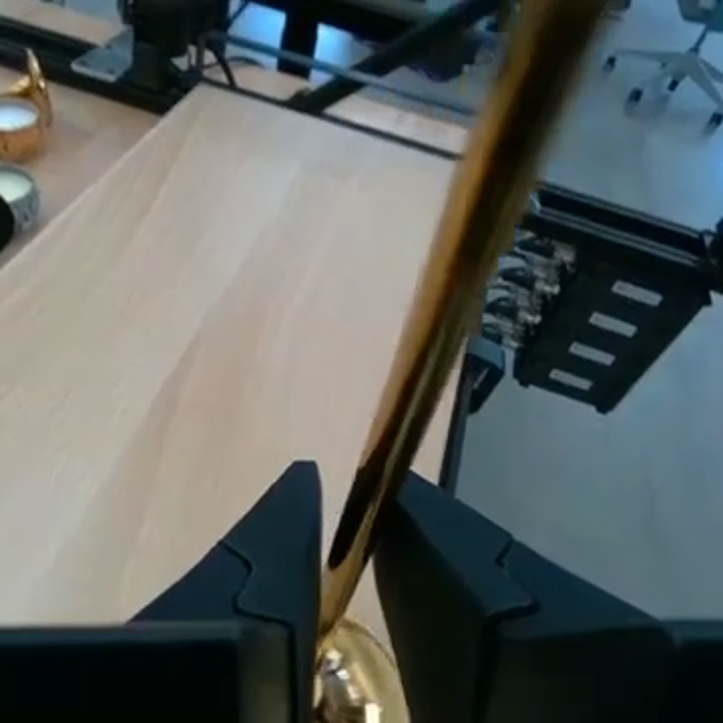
### Is the round knob at (354, 679) positioned to the left of the end effector? Write 1 for yes and 0 for no.
0

### Is the slim gold stem at (378, 472) too far for the gripper's fingertips, given they can travel 6 cm at most? Write 1 for yes and 0 for no.
0

### With the round knob at (354, 679) as the fixed target, is the slim gold stem at (378, 472) moved down or up in the image?
Down.

### Is the slim gold stem at (378, 472) closer to the camera or farther from it than the round knob at (354, 679)?
Closer.

